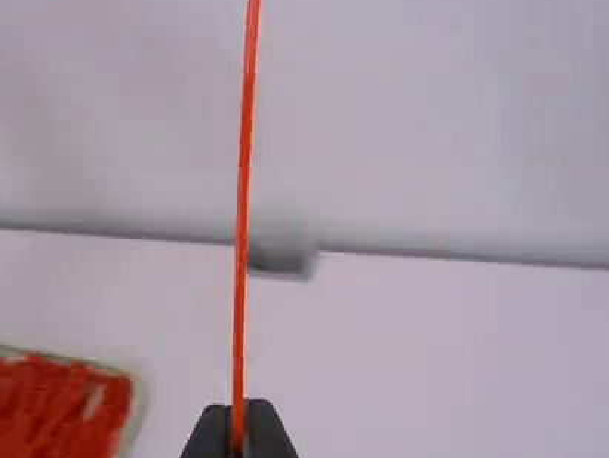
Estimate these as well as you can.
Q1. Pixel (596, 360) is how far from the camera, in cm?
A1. 40.6

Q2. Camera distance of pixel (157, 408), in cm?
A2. 43.2

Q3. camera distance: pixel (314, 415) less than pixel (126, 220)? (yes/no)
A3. yes

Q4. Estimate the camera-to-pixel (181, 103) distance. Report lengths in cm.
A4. 42.8

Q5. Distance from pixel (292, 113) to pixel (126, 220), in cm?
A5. 23.3

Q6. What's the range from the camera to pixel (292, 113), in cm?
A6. 41.6

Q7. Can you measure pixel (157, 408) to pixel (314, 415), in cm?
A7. 12.0

